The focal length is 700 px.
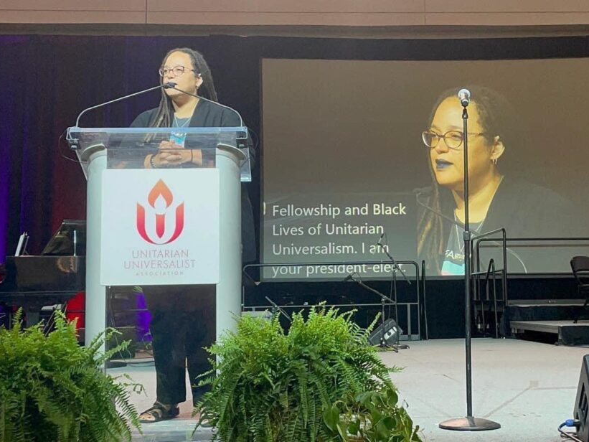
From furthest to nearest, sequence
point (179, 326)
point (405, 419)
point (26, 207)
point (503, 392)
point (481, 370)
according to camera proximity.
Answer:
point (26, 207) → point (481, 370) → point (503, 392) → point (179, 326) → point (405, 419)

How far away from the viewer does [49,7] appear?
9024 millimetres

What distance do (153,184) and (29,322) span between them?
385cm

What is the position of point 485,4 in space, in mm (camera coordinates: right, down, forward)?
(2539, -2877, 9307)

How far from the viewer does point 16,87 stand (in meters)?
8.77

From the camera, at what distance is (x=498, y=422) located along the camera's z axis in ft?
9.05

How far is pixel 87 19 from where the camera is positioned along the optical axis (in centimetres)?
907

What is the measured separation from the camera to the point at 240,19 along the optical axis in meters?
9.18

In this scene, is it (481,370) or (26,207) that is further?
(26,207)

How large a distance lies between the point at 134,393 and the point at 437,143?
6.49 m

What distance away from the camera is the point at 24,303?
5477 mm

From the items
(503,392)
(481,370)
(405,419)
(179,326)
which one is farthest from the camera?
(481,370)

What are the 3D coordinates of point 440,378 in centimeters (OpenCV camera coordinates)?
(90, 97, 433)

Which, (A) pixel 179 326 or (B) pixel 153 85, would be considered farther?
(B) pixel 153 85

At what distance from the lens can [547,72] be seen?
8953mm

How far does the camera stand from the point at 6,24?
901cm

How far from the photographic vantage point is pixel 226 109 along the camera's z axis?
2698 mm

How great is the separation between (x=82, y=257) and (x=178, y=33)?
471 cm

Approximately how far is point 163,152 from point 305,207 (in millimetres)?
6526

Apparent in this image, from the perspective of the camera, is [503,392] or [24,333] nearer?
[24,333]

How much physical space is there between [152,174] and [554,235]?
7.62m

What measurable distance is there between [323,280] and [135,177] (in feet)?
21.6

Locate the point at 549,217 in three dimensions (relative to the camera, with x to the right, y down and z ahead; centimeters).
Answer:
(322, -4, 884)
